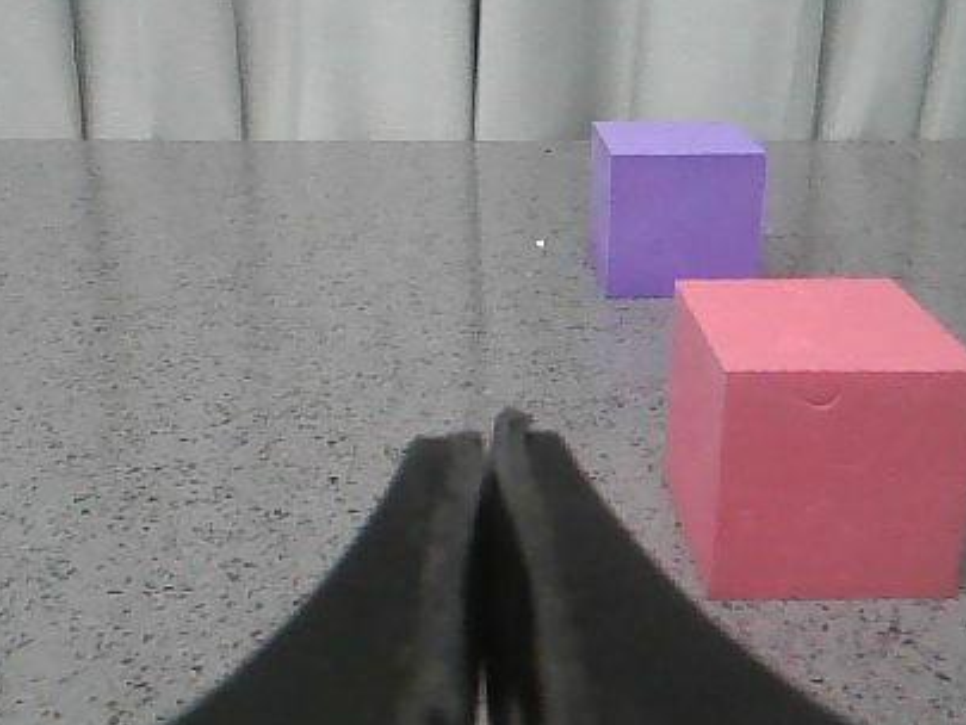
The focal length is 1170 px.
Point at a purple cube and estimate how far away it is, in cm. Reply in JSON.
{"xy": [673, 206], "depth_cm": 46.3}
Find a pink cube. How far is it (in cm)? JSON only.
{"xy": [821, 432], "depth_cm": 27.4}
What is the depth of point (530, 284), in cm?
49.0
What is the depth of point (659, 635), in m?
0.075
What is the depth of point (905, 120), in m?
0.727
